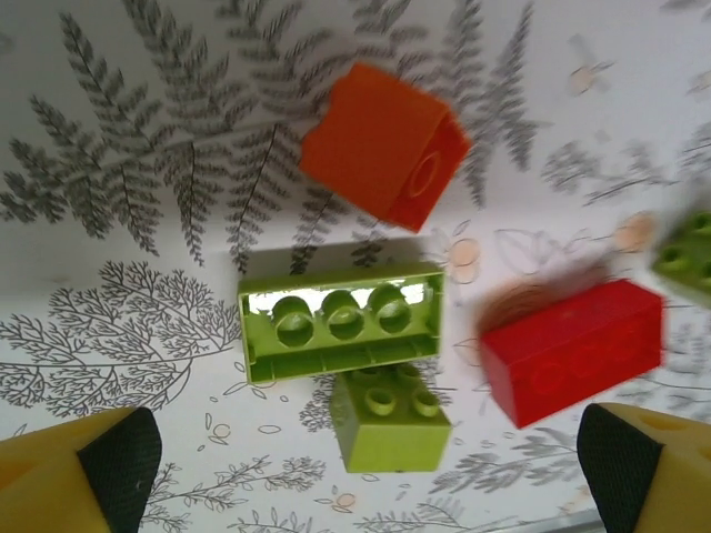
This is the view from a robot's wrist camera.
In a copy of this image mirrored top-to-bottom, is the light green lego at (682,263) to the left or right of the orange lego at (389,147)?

Right.

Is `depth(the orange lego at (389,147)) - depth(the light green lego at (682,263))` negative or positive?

Negative.

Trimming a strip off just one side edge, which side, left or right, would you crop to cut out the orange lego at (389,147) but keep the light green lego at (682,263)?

Left.

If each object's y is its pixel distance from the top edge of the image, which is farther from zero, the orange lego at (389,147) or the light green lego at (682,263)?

The light green lego.

